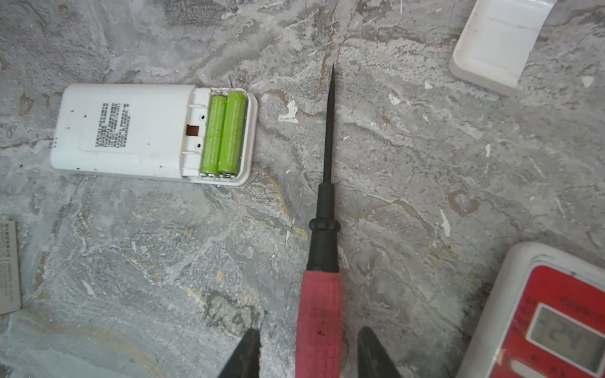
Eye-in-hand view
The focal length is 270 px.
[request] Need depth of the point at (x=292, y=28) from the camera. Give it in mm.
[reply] Looks like 170mm.
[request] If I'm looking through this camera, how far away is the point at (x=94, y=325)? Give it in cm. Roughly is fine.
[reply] Approximately 17cm.
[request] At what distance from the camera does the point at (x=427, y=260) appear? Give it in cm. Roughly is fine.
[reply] 14cm, roughly.
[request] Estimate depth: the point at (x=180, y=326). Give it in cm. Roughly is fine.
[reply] Approximately 16cm.
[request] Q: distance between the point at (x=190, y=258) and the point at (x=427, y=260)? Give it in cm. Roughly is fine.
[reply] The distance is about 13cm.
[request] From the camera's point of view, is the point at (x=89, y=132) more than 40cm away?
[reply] no
